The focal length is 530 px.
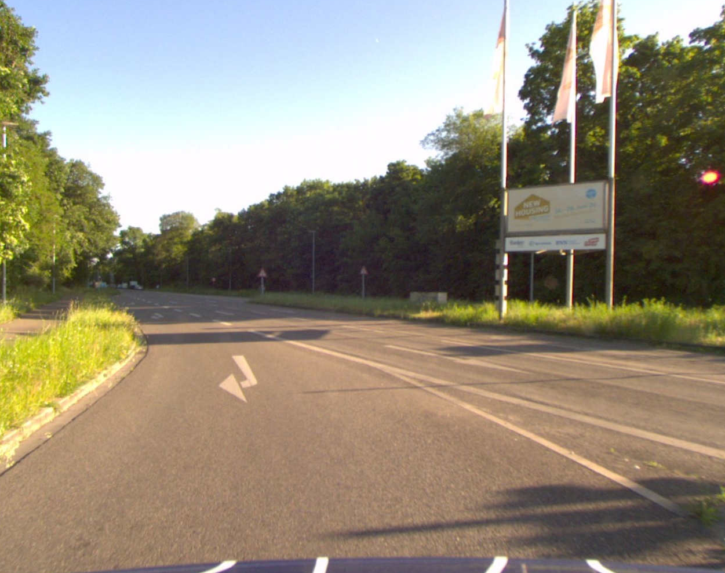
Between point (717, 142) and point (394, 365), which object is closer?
point (394, 365)

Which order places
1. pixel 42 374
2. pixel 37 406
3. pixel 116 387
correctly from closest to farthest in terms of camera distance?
pixel 37 406 < pixel 42 374 < pixel 116 387

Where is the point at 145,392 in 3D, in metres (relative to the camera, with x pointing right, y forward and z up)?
(-3.56, 8.28, -1.73)

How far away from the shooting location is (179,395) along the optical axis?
823 cm

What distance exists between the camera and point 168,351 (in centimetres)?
1335

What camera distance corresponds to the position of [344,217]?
235 ft

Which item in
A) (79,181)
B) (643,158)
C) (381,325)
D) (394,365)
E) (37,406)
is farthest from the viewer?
(79,181)

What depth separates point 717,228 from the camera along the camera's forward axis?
3122cm

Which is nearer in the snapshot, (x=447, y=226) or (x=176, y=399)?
(x=176, y=399)

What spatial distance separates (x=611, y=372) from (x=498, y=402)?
3.44m

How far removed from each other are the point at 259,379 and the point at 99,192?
75.0 m

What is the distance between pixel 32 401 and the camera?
6055 mm

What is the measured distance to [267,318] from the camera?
80.5ft

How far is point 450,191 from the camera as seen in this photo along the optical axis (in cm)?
4524

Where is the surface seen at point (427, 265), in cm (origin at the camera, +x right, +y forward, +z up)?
(585, 4996, 189)

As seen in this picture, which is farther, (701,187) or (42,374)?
(701,187)

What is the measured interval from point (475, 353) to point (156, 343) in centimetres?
926

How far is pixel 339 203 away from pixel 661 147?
42.1 metres

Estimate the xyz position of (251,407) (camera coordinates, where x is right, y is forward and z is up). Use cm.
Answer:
(-161, 736, -172)

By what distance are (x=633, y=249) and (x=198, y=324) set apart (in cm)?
2493

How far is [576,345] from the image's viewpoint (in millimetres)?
13775

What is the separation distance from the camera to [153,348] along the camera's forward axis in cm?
1387

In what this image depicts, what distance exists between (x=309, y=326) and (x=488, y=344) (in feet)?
27.1
